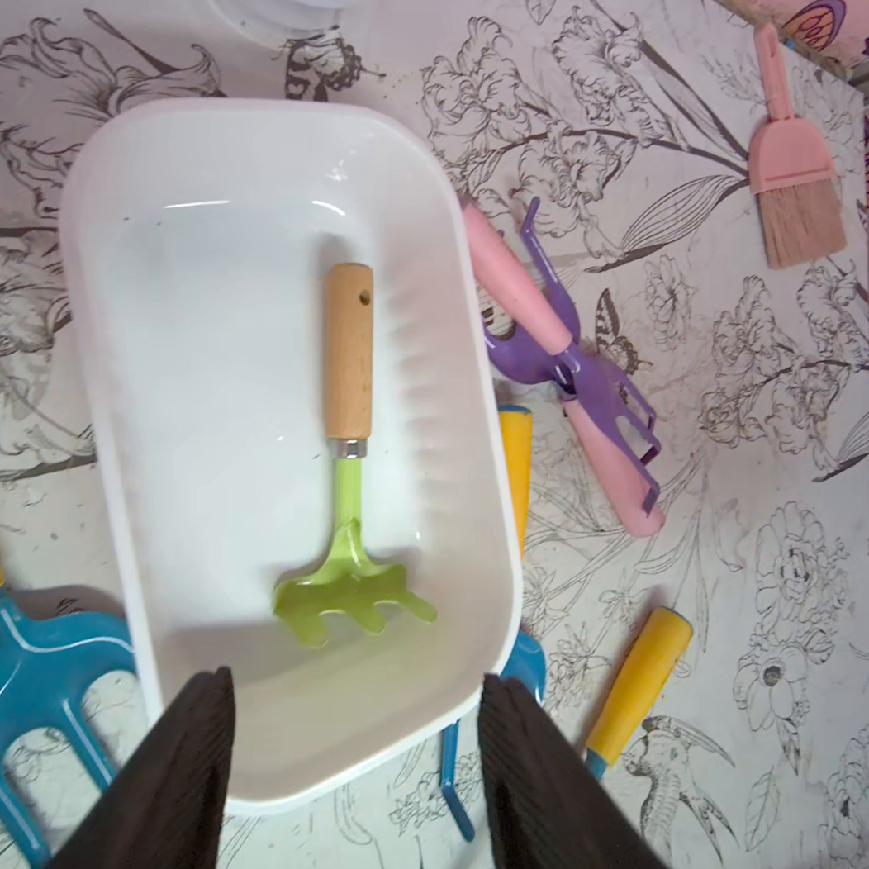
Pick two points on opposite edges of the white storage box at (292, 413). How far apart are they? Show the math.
Physical size: about 24.5 cm
Endpoints: (239, 100), (355, 775)
Apparent size = sqrt((355 - 239)^2 + (775 - 100)^2) = 685 px
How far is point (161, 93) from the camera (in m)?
0.26
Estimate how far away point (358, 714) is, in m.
0.24
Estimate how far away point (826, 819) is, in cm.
46.1
